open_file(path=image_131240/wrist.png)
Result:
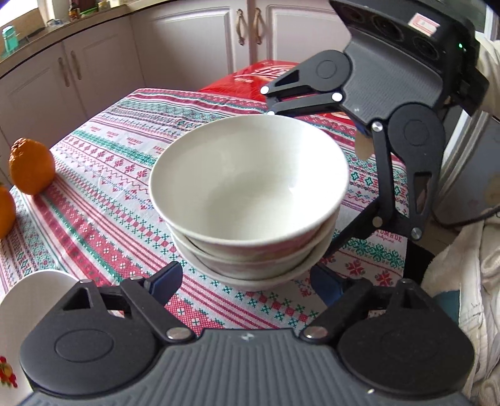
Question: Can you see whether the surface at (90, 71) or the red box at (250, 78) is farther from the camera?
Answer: surface at (90, 71)

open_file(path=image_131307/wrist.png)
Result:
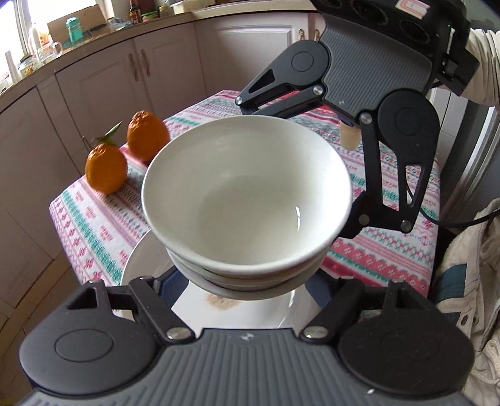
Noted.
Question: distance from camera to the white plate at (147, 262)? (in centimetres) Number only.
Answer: 21.4

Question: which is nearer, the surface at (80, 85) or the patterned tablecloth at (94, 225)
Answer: patterned tablecloth at (94, 225)

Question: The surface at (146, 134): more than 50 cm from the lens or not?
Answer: No

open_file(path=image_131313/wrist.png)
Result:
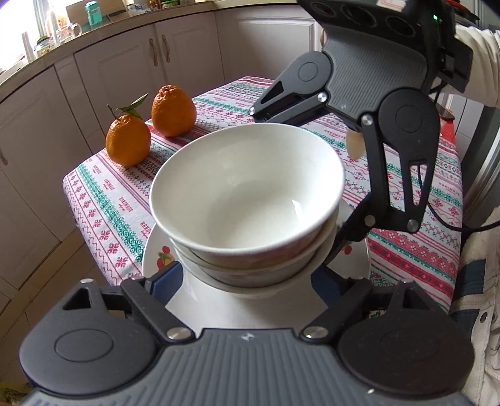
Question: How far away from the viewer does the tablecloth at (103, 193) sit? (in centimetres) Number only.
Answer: 29.6

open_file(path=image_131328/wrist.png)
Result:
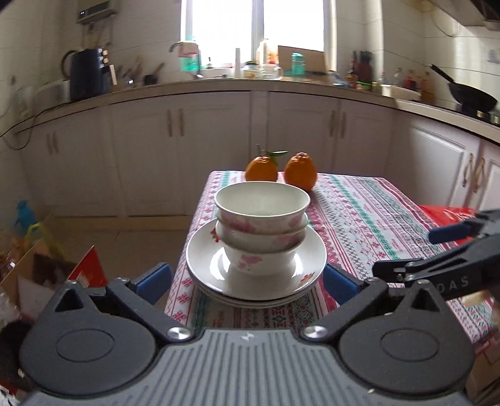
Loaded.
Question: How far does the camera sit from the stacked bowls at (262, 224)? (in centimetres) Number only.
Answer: 22.4

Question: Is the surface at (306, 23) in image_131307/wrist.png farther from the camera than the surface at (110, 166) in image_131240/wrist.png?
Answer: Yes

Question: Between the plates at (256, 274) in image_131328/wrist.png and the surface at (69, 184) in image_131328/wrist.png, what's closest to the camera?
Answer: plates at (256, 274) in image_131328/wrist.png

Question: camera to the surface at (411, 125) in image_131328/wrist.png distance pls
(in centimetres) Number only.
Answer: 93.5

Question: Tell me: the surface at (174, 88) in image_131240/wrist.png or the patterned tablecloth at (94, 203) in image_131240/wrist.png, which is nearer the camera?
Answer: patterned tablecloth at (94, 203) in image_131240/wrist.png

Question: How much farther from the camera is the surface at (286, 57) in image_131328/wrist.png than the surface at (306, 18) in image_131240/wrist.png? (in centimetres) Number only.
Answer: 74.7

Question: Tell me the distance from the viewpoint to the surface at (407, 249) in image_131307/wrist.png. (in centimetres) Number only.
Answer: 22.7

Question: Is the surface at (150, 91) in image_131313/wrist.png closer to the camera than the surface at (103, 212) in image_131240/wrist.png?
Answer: No

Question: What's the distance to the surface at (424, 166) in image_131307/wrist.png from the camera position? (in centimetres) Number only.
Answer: 10.3

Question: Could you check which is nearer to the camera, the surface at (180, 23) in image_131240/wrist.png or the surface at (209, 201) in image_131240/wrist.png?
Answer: surface at (209, 201) in image_131240/wrist.png

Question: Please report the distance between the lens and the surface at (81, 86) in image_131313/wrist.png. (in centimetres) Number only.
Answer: 62.9

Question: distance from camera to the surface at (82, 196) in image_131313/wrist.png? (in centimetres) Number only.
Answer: 30.2

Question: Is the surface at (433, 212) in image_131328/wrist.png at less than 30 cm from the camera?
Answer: No

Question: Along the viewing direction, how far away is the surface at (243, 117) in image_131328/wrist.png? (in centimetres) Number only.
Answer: 106.7

